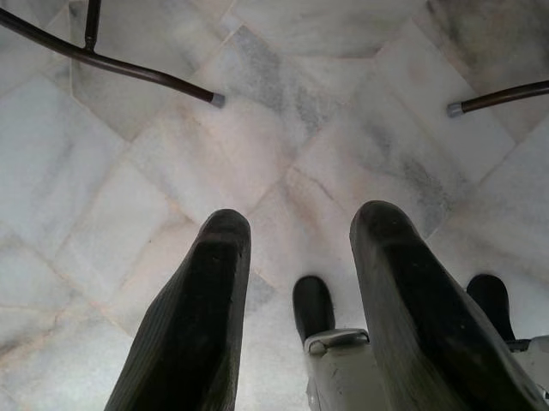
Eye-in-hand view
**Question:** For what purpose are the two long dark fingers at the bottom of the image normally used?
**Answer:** They are normally used to grip and hold objects.

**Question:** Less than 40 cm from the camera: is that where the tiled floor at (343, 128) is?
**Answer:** no

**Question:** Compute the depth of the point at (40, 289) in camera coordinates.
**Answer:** Close to 69 cm.

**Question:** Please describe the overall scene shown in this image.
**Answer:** The image shows a downward view of a pale, stone-like tiled surface. Two long dark gripper fingers extend from the bottom edge, with smaller black-tipped parts visible near the right-hand finger. Dark brown, curved tubular legs with grey end caps enter from the upper left and the right.

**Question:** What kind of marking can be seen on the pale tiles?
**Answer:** The tiles bear irregular, marble-like veining and cloudy grey patches.

